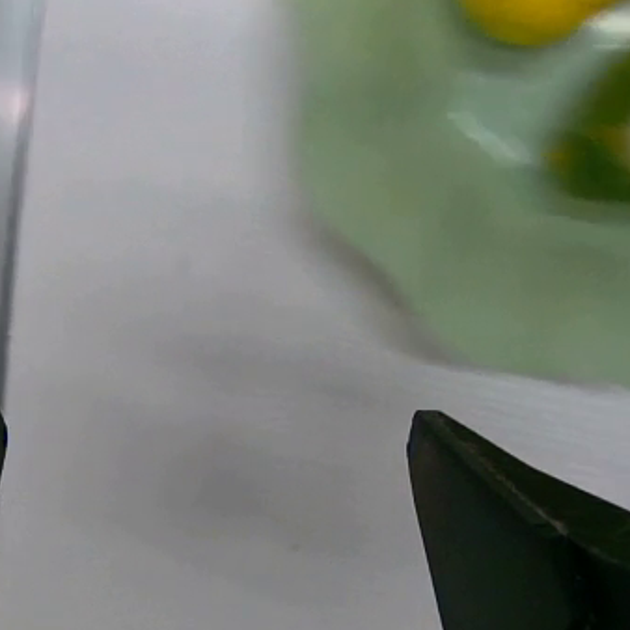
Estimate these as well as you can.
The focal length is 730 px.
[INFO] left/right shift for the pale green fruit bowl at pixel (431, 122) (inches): right: 3.2
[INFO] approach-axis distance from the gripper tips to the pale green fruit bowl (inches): 6.2
